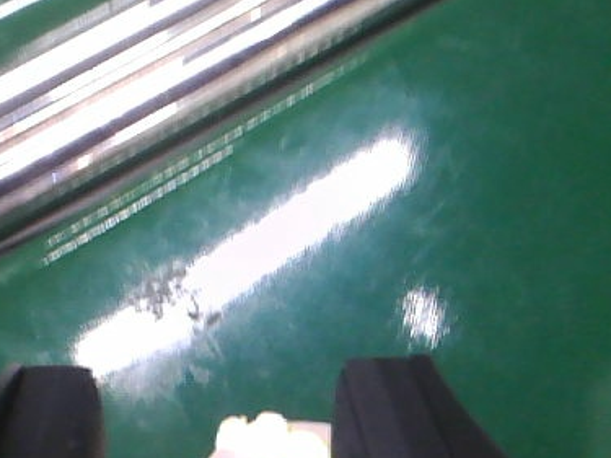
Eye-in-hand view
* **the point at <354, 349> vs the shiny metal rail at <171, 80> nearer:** The point at <354, 349>
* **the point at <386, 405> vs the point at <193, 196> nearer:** The point at <386, 405>
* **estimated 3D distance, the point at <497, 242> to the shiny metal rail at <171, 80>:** 5.9 inches
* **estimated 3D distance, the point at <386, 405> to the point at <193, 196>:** 8.7 inches
